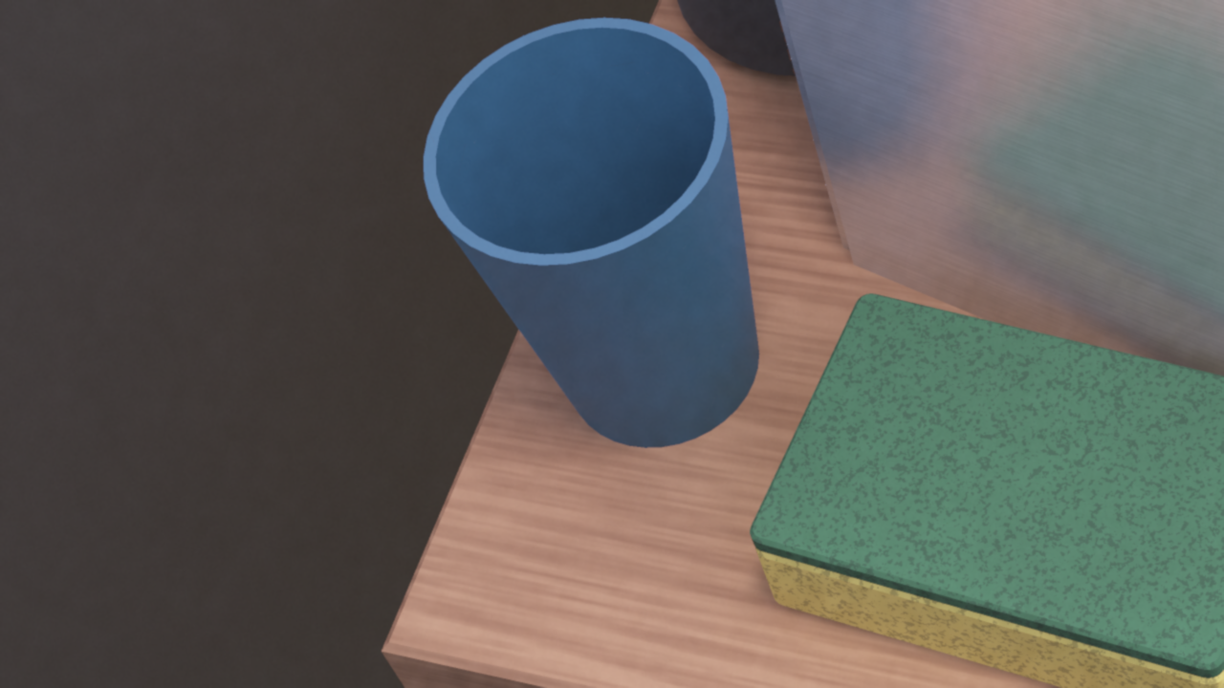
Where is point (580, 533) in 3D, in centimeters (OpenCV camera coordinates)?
(-0.8, 4.8, 66.3)

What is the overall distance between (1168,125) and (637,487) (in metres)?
0.178

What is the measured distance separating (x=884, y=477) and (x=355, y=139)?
500 mm

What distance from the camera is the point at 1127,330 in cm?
63.1

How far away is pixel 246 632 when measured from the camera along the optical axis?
3.437ft

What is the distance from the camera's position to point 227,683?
3.411 feet

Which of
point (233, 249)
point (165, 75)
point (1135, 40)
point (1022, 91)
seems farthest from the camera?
point (233, 249)

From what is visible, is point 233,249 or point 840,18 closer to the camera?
point 840,18

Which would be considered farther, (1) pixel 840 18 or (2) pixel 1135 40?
(1) pixel 840 18

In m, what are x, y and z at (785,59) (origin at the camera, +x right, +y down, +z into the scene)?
(0.047, -0.078, 0.718)

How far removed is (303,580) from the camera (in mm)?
1086

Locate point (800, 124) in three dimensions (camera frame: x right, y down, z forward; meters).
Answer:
(0.052, -0.060, 0.721)

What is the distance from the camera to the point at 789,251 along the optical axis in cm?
69.7

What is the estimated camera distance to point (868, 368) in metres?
0.630

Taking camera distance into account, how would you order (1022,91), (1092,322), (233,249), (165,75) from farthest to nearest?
(233,249) → (165,75) → (1092,322) → (1022,91)

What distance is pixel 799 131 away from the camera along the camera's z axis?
0.720m

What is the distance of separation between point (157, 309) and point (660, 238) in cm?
39.9

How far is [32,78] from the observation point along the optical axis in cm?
85.9

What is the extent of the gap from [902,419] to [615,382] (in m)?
0.071

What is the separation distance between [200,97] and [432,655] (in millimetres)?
361

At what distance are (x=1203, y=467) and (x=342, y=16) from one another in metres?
0.534

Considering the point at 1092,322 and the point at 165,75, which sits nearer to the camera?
the point at 1092,322

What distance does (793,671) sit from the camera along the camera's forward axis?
626mm
